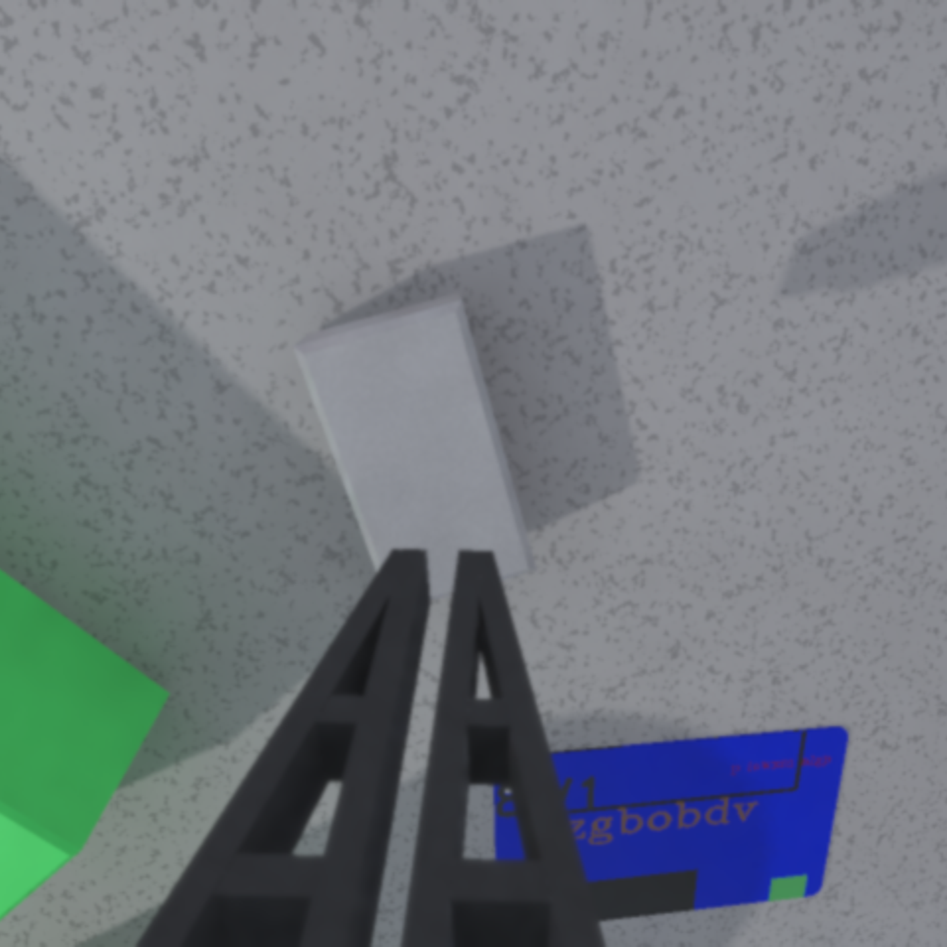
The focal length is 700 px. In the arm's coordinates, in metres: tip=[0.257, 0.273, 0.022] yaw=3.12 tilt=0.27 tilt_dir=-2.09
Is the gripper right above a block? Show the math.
Block: pixel (417, 437)
Going straight down, the gripper lands at: (440, 489)
Error right in the image ≈ -0.003 m
Error up in the image ≈ 0.010 m
Image right, in the arm's axes = (cos(yaw), sin(yaw)) = (cos(3.12), sin(3.12)) = (-1.000, 0.022)
Image up, in the arm's axes = (-sin(yaw), cos(yaw)) = (-0.022, -1.000)
Move = error right × image right + error up × image up = -0.003 × (-1.000, 0.022) + 0.010 × (-0.022, -1.000) = (0.003, -0.010) m
Target = tip + move = (0.257, 0.273) + (0.003, -0.010) = (0.260, 0.263) m
Length of the move = √(0.003² + (-0.010)²) = 0.010 m
Lined up (within 0.02 m)? 0.010 < 0.02, so yes
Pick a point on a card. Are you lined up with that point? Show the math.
Card: pixel (697, 819)
Going straight down, the gripper lands at: (440, 489)
Error right in the image ≈ 0.061 m
Error up in the image ≈ -0.094 m
Image right, in the arm's axes = (cos(yaw), sin(yaw)) = (cos(3.12), sin(3.12)) = (-1.000, 0.022)
Image up, in the arm's axes = (-sin(yaw), cos(yaw)) = (-0.022, -1.000)
Move = error right × image right + error up × image up = 0.061 × (-1.000, 0.022) + (-0.094) × (-0.022, -1.000) = (-0.059, 0.095) m
Target = tip + move = (0.257, 0.273) + (-0.059, 0.095) = (0.198, 0.368) m
Length of the move = √((-0.059)² + 0.095²) = 0.112 m
Lined up (within 0.02 m)? 0.112 ≥ 0.02, so no
